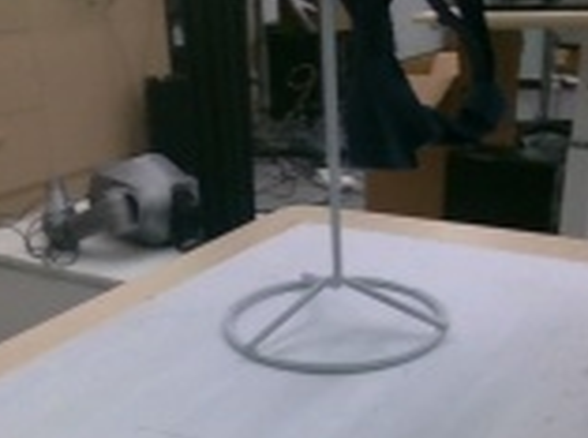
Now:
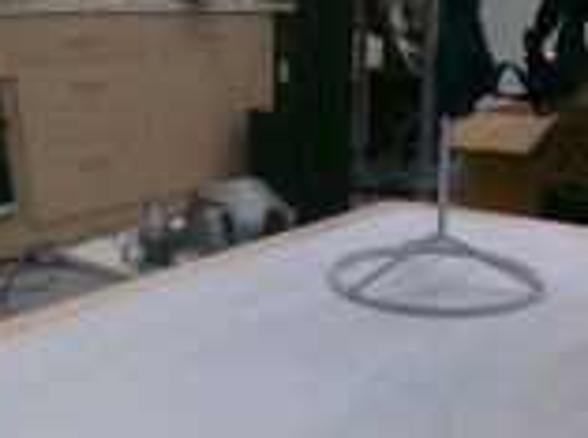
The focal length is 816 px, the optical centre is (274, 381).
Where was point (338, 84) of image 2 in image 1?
[233, 56]
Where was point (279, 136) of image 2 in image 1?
[178, 109]
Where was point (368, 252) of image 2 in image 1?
[265, 291]
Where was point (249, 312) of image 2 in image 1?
[138, 385]
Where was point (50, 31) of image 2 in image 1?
out of view
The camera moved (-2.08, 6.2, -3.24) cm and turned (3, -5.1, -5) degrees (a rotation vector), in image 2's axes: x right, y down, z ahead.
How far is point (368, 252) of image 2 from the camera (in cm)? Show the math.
Same point in image 1: (265, 291)
Lens distortion: small
Corrected for the turn = (265, 291) rotated by (-3, 5.1, 5) degrees = (344, 337)
Shift in y = 337 - 252 = 85 px
Pixels from centre = 337 - 381 = -44 px
Depth = (focal length · move down - pixels from centre · move ahead) / shift = (816 · 6.2 - (-44) · (-3.24)) / 85 = (5059.2 - 142.56) / 85 = 4916.64 / 85 = 57.8 cm
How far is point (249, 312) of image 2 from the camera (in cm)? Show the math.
Same point in image 1: (138, 385)
Lens distortion: small
Corrected for the turn = (138, 385) rotated by (-3, 5.1, 5) degrees = (210, 419)
Shift in y = 419 - 312 = 107 px
Pixels from centre = 419 - 381 = 38 px
Depth = (focal length · move down - pixels from centre · move ahead) / shift = (816 · 6.2 - 38 · (-3.24)) / 107 = (5059.2 - (-123.12)) / 107 = 5182.32 / 107 = 48.4 cm
